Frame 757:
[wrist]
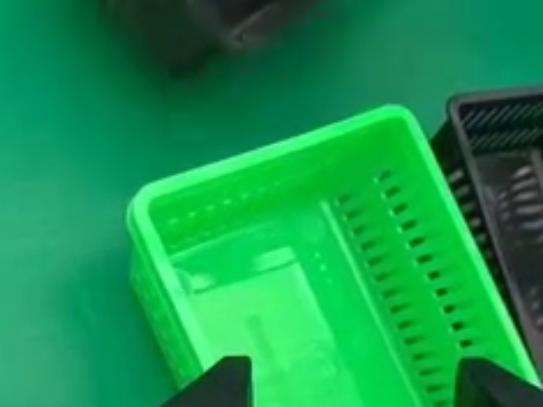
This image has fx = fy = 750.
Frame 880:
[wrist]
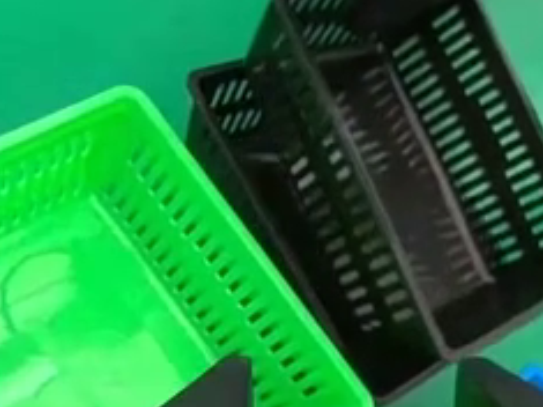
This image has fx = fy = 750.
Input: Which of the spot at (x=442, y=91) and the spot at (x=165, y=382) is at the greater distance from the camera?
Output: The spot at (x=442, y=91)
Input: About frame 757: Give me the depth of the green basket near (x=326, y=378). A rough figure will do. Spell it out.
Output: Twenty-nine centimetres
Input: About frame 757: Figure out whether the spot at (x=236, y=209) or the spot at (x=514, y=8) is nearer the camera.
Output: The spot at (x=236, y=209)
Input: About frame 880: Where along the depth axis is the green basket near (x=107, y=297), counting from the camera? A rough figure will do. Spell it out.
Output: Thirty centimetres
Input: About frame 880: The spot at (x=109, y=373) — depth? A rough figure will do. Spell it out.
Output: Twenty-nine centimetres
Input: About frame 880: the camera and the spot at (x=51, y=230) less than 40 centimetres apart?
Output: Yes
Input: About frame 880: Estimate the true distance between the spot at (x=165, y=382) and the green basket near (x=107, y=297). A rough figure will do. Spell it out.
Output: Four centimetres
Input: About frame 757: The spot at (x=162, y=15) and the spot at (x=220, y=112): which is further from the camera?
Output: The spot at (x=220, y=112)
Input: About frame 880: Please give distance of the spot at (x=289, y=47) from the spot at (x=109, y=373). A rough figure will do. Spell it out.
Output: Fourteen centimetres
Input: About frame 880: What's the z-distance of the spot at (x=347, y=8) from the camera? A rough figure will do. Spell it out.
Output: Thirty-three centimetres
